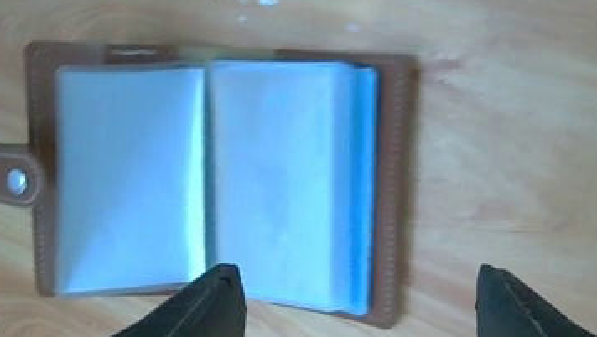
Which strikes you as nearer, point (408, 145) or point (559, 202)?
point (559, 202)

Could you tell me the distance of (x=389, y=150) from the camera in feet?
0.872

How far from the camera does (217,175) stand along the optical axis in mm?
293

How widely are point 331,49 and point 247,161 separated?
0.177 feet

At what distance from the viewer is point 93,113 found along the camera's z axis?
280mm

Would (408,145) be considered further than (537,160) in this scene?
Yes

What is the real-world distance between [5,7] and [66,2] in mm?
38

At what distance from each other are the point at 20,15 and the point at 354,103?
17.9cm

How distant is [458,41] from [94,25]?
16.6 cm

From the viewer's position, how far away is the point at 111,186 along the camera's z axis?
28.9 cm

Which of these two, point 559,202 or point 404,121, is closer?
point 559,202

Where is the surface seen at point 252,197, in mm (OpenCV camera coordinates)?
(-17, 12, 285)

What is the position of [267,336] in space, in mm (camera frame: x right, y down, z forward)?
(-13, 72, 307)

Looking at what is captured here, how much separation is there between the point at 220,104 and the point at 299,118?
35mm

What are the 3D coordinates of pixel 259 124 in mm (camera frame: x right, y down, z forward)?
(-14, -16, 279)

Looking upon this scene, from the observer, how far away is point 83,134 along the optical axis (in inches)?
11.00

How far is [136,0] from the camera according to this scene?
1.037ft

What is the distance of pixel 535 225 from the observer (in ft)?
0.806

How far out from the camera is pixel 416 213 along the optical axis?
26.7 centimetres

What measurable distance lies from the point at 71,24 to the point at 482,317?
262mm

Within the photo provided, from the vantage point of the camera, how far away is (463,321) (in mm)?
263
